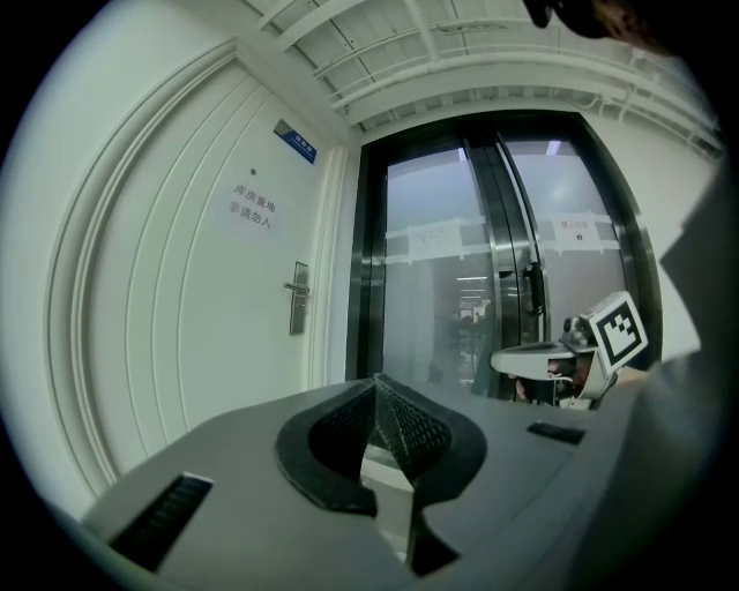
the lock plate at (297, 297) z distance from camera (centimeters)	76.7
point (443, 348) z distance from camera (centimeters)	90.3
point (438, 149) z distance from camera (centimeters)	105.1
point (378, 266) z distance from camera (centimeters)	115.1
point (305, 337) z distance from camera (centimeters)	79.5
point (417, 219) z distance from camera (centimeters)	106.6
